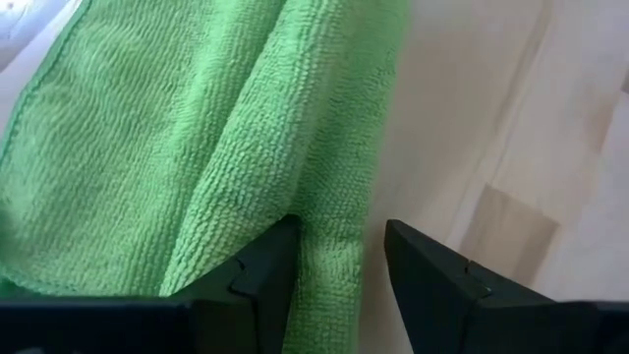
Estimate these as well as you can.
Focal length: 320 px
what depth is pixel column 486, row 192 at
=> about 10.0 cm
From where this photo was taken, how far away is pixel column 78, row 53?
=> about 10.9 cm
From where this photo was taken, how far away is pixel column 342, row 168?
=> about 10.3 cm
Could you estimate how far pixel column 273, row 67 is from the camera?
=> about 9.7 cm
how far away is pixel column 371, row 309 from pixel column 342, row 168
=> about 4.7 cm
Pixel column 323, row 179 is how far from the camera?
=> about 10.3 cm
From where this photo was taken, how far away is pixel column 371, row 309?
=> about 10.3 cm
